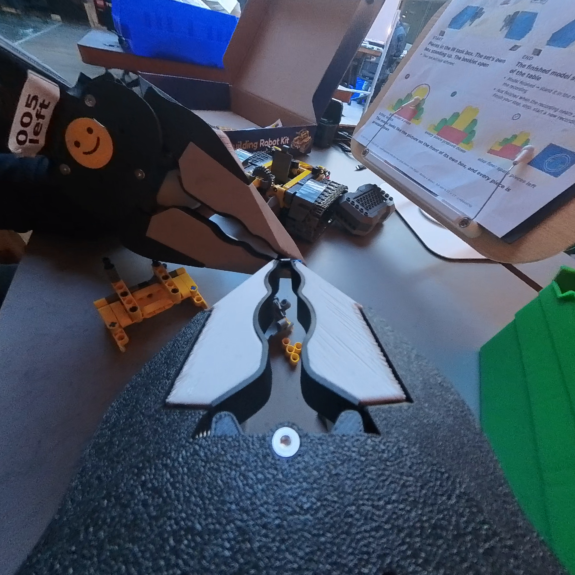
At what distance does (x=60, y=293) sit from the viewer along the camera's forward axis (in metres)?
0.212

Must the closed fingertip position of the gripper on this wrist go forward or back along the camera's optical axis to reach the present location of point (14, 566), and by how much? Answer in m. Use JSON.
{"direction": "back", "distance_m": 0.039}

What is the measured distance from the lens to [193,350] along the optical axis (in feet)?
0.255

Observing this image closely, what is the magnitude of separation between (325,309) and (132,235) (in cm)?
13.3

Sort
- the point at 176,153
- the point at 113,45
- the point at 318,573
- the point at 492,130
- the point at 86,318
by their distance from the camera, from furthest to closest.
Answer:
the point at 113,45 > the point at 492,130 > the point at 86,318 > the point at 176,153 > the point at 318,573

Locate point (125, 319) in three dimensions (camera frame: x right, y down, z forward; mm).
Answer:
(-125, 24, 186)

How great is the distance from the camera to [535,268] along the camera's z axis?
1.222 ft

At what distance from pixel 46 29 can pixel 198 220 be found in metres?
6.979

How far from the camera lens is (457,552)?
0.038 m

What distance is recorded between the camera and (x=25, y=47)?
3374mm

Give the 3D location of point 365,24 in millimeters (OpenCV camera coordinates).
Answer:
(139, -471, 432)

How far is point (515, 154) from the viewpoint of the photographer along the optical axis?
0.860 ft

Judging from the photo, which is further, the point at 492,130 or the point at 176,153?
the point at 492,130

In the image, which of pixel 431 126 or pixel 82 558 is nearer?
pixel 82 558

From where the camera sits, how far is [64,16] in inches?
176.85

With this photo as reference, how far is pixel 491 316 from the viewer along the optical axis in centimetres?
28.6

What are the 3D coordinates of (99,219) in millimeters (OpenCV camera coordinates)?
(-115, -42, 148)

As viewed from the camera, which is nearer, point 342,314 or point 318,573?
point 318,573

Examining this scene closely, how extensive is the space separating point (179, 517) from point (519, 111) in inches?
16.58

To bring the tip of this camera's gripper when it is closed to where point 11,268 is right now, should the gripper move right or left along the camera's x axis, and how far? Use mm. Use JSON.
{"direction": "left", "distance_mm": 361}

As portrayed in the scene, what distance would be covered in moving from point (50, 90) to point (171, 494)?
0.592ft

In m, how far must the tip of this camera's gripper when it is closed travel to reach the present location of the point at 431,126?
0.333

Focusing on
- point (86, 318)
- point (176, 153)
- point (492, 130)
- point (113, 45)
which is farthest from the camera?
point (113, 45)

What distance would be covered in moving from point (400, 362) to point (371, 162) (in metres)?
0.374

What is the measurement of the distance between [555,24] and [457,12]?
0.412 ft

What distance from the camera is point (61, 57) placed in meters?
3.400

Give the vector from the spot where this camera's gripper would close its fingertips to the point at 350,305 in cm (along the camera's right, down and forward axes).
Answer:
(2.6, 2.1, -5.4)
